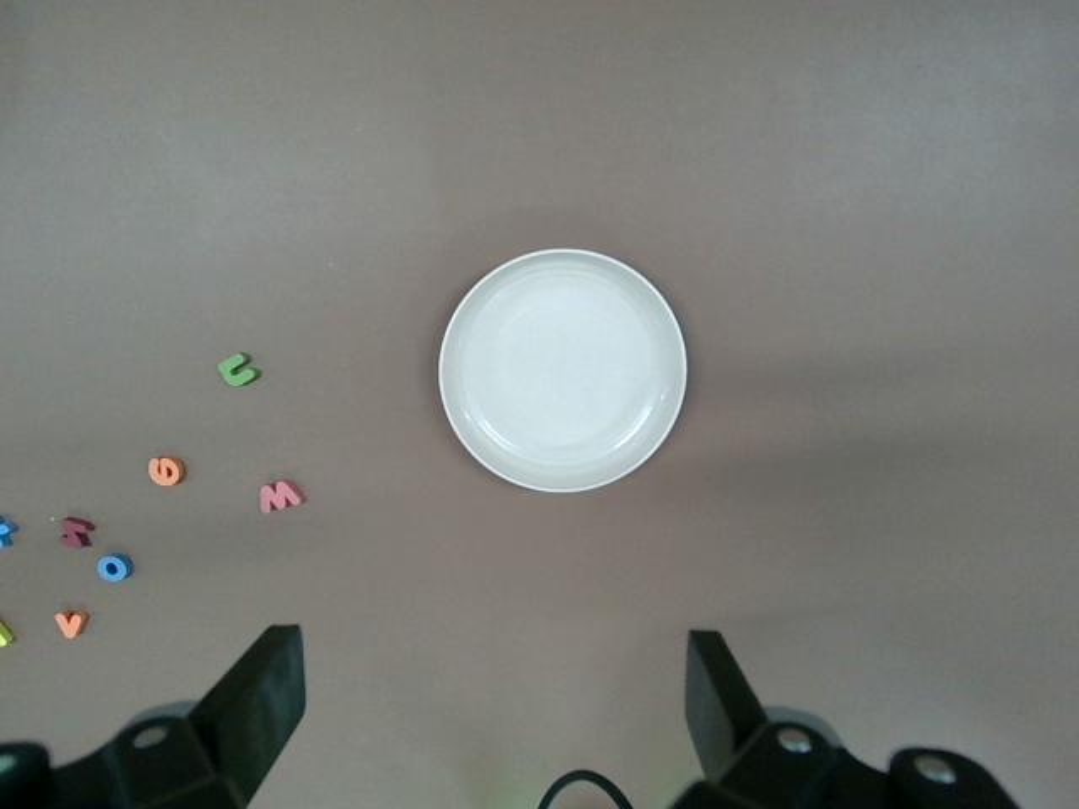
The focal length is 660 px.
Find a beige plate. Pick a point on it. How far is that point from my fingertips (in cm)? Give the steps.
Where the fingertips would meet: at (500, 644), depth ~ 16.4 cm
Beige plate: at (563, 371), depth ~ 53.9 cm
Forward = object depth - fingertip depth = 53.9 - 16.4 = 37.5 cm
Right of the fingertips ~ 2.7 cm
Down from the fingertips ~ -8.9 cm
Straight-line distance = sqrt(forward**2 + right**2 + down**2) = sqrt(37.5**2 + 2.7**2 + (-8.9)**2) = 38.6 cm
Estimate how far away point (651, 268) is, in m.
0.527
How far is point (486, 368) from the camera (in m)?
0.538
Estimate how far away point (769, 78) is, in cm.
49.6
